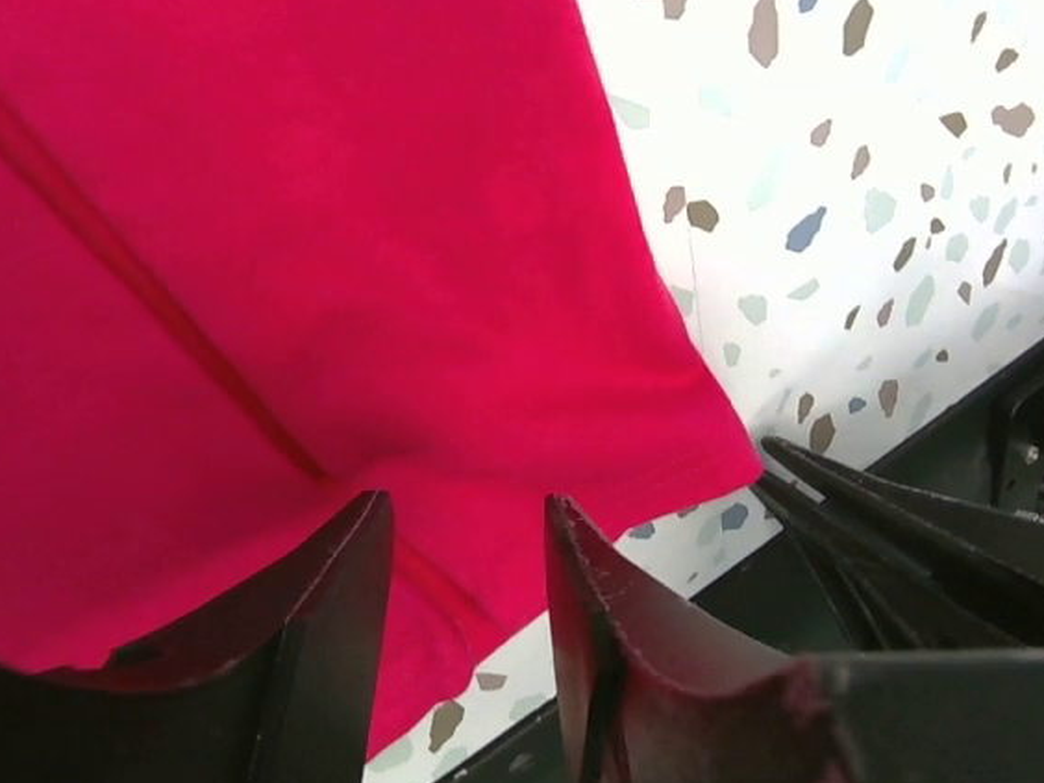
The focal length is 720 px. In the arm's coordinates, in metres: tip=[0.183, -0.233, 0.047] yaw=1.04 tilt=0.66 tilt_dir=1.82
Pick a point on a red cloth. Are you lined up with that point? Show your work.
Red cloth: at (343, 137)
Where the gripper would land if lowered vertically: (408, 443)
Offset right in the picture ≈ -0.010 m
Offset up in the picture ≈ 0.070 m
Picture right, in the arm's axes = (cos(yaw), sin(yaw)) = (cos(1.04), sin(1.04)) = (0.506, 0.862)
Picture up, in the arm's axes = (-sin(yaw), cos(yaw)) = (-0.862, 0.506)
Move = offset right × picture right + offset up × picture up = -0.010 × (0.506, 0.862) + 0.070 × (-0.862, 0.506) = (-0.065, 0.027) m
Goal = tip + move = (0.183, -0.233) + (-0.065, 0.027) = (0.118, -0.206) m
Distance to move = √((-0.065)² + 0.027²) = 0.070 m
Lined up (within 0.02 m)? 0.070 ≥ 0.02, so no
